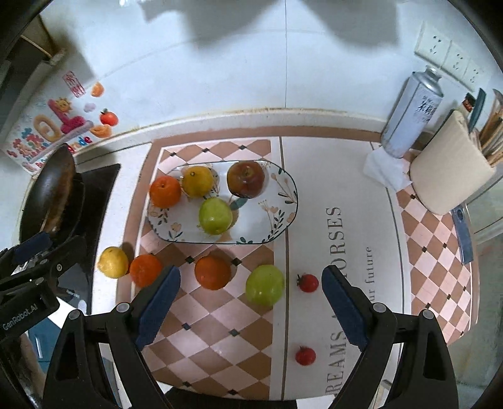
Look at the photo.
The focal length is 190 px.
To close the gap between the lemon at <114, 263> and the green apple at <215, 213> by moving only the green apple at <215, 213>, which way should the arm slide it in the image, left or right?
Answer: left
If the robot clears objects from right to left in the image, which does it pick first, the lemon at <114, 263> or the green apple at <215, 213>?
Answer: the green apple
